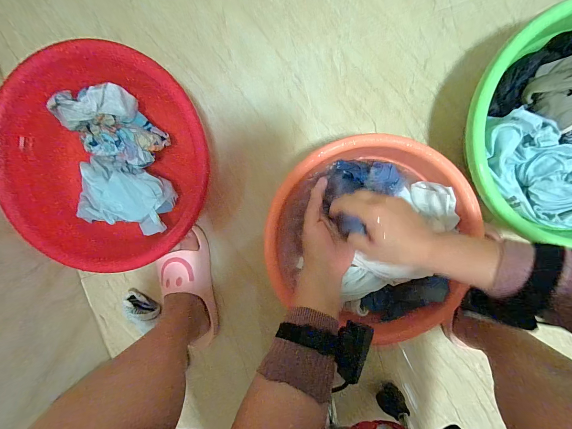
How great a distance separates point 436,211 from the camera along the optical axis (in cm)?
43.6

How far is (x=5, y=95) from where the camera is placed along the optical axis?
45.2 cm

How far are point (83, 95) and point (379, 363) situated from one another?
2.507ft

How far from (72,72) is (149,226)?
27.3cm

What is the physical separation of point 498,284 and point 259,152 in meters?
0.439

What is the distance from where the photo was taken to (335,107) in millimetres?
530

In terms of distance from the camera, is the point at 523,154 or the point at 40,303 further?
the point at 40,303

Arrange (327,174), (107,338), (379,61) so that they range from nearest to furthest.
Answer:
(327,174) → (379,61) → (107,338)

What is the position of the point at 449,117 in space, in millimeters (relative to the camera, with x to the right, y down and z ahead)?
(316, -186, 508)

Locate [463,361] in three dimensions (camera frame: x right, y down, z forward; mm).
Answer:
(379, 312, 551)

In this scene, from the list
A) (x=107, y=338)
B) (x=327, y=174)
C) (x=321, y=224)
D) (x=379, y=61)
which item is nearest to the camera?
(x=321, y=224)

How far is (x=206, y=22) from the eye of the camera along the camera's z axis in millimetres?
531

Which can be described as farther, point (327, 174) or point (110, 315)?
point (110, 315)

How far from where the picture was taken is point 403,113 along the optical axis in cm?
51.8

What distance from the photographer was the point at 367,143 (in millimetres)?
425

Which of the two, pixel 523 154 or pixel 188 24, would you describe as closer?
pixel 523 154

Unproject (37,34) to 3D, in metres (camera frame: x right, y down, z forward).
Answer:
(-0.483, -0.352, 0.550)

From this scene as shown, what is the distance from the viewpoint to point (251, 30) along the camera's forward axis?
1.732 ft

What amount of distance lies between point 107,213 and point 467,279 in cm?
55.1

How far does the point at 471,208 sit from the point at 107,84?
2.036ft

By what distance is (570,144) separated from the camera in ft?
1.283

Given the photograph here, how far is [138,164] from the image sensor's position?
1.555 feet

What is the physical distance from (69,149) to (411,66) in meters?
0.654
